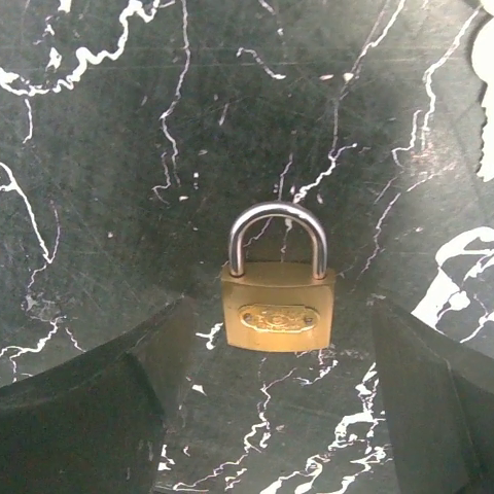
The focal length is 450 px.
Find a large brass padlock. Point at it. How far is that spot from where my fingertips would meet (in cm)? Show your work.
Where the fingertips would meet: pixel (282, 308), depth ≈ 14.9 cm
Large brass padlock: pixel (279, 293), depth ≈ 14.3 cm
Forward = object depth - fingertip depth = 14.3 - 14.9 = -0.6 cm
Right of the fingertips ≈ -0.1 cm
Down from the fingertips ≈ -0.6 cm
Distance = sqrt(forward^2 + right^2 + down^2) = sqrt((-0.6)^2 + (-0.1)^2 + (-0.6)^2) = 0.9 cm
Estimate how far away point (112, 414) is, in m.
0.080
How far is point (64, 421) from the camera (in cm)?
6.2
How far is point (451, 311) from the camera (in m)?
0.161
